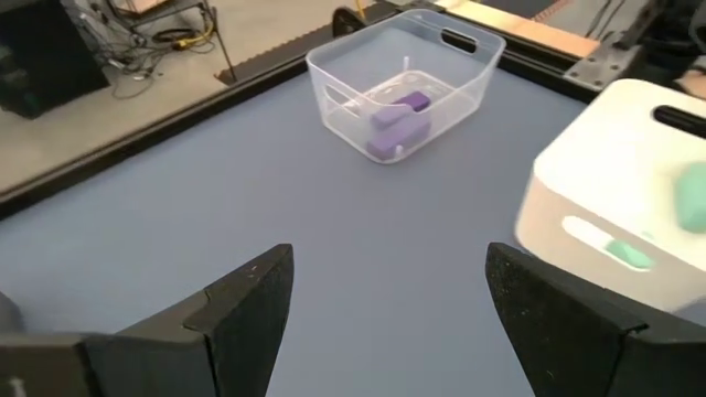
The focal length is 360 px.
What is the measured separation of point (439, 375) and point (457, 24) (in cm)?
39.5

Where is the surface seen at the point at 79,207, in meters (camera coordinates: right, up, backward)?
(-0.274, -0.006, -0.351)

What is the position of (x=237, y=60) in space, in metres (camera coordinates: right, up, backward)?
(-0.744, 0.894, -2.241)

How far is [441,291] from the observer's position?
0.29 metres

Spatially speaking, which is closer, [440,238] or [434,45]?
[440,238]

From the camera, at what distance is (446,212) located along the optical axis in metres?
0.34

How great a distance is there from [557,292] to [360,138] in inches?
12.65

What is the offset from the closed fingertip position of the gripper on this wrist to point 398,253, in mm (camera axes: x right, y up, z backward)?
(27, -25, -201)

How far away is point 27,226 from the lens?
13.21 inches

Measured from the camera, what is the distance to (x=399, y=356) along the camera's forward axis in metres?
0.25

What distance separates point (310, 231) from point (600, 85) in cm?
39.2

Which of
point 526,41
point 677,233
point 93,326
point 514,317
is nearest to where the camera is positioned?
point 514,317

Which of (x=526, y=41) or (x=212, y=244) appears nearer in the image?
(x=212, y=244)

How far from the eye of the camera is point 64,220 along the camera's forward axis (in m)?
0.34

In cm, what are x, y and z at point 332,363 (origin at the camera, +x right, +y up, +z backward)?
(-1.6, -11.4, -25.1)

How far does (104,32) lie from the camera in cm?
233.0

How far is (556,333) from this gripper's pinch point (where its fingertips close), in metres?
0.05

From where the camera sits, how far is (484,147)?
1.296 feet

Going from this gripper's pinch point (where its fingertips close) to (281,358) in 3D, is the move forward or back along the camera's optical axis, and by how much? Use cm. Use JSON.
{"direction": "forward", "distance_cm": 14.5}

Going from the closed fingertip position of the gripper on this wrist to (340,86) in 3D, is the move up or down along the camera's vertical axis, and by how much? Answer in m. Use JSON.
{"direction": "up", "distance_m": 0.133}

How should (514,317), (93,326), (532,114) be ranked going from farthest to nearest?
(532,114)
(93,326)
(514,317)

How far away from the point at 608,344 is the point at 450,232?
26.6 cm

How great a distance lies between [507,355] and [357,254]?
0.450 ft

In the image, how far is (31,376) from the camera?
37 mm

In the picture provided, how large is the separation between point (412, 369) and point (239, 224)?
0.645 feet

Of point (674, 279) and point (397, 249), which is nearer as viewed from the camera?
point (674, 279)

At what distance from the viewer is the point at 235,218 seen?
0.34m
